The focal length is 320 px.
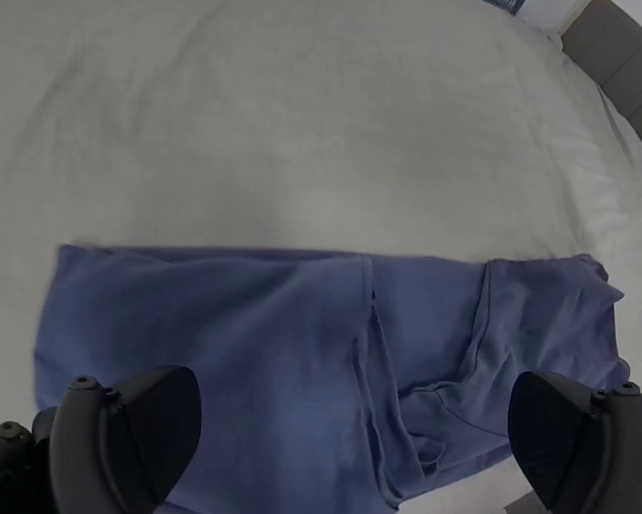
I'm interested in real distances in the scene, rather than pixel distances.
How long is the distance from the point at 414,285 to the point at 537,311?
0.444 feet

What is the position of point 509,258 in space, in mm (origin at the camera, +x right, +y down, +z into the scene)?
(194, 6, 291)

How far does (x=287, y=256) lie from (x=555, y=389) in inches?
7.52

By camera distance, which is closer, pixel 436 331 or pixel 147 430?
pixel 147 430

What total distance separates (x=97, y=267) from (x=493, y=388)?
0.314 metres

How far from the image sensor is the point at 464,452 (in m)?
0.201

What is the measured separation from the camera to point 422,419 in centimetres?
20.8

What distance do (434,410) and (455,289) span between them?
100 millimetres

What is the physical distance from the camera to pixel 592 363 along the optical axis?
0.254 meters

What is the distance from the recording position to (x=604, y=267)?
1.067ft

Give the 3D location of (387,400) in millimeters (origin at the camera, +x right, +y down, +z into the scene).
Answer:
(43, 101, 204)

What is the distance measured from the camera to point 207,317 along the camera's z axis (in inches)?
7.71

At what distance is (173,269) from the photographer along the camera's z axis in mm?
199

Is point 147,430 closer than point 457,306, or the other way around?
point 147,430

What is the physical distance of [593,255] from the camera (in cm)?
32.9

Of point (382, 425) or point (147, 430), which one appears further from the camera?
point (382, 425)

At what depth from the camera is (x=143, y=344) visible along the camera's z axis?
182 millimetres

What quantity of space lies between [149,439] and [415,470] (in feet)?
0.641

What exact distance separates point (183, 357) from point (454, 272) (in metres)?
0.219

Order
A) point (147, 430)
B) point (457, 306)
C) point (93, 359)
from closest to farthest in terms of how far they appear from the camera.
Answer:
point (147, 430) < point (93, 359) < point (457, 306)

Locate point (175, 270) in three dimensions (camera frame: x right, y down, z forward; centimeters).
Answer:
(-9.7, 1.0, 19.9)

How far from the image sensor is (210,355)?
0.621 feet

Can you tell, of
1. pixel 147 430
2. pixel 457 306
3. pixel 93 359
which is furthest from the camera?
pixel 457 306
